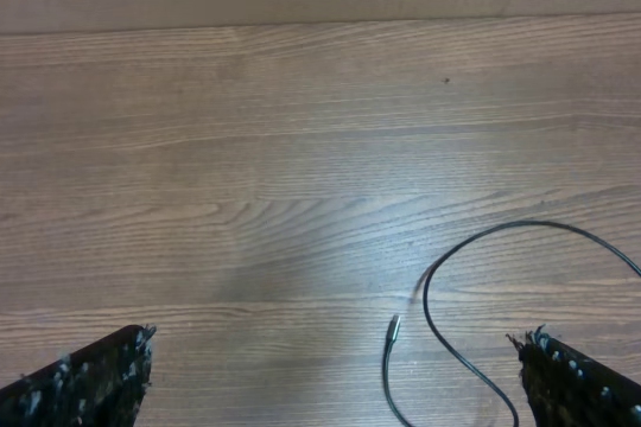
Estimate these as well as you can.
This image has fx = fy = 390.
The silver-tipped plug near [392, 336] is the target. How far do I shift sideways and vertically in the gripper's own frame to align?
right by 5.9 centimetres and down by 26.0 centimetres

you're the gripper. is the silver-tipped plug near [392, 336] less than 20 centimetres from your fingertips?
no

